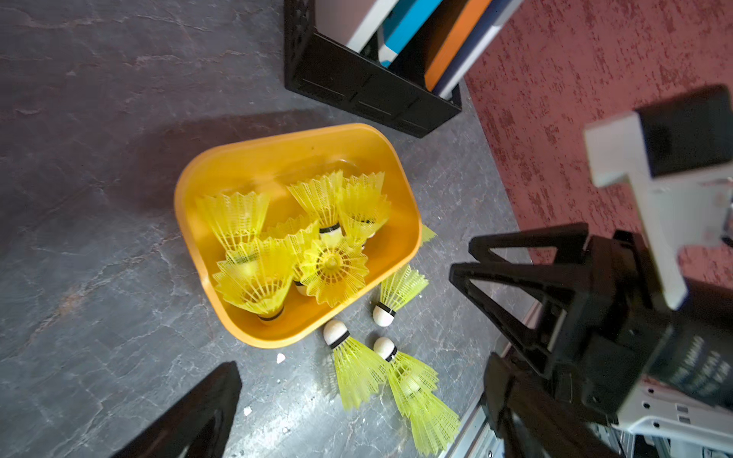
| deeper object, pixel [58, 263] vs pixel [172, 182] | pixel [172, 182] |
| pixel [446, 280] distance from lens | 44.1cm |
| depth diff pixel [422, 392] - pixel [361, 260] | 5.8cm |
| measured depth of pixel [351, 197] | 30.2cm |
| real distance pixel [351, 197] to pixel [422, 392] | 24.5cm |
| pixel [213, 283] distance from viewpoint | 19.3cm |
